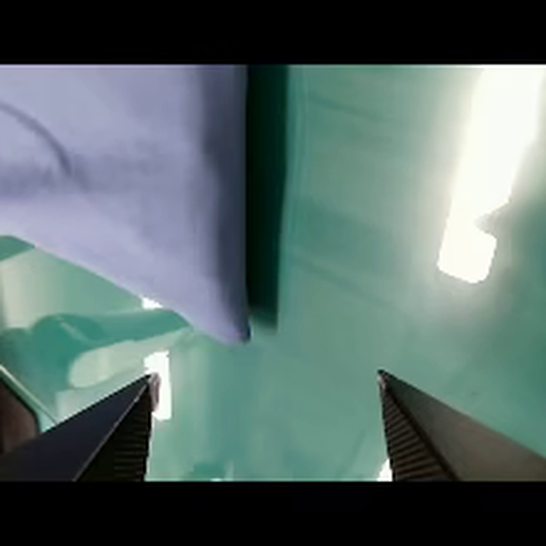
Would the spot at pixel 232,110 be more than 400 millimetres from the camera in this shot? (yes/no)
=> no
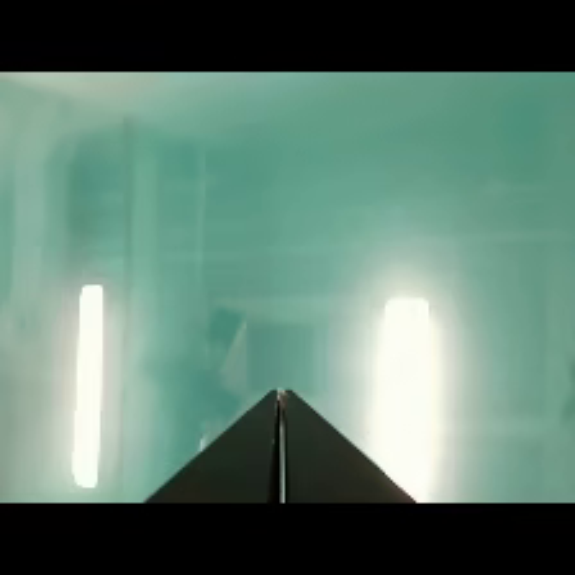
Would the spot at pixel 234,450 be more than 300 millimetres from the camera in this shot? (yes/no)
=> no
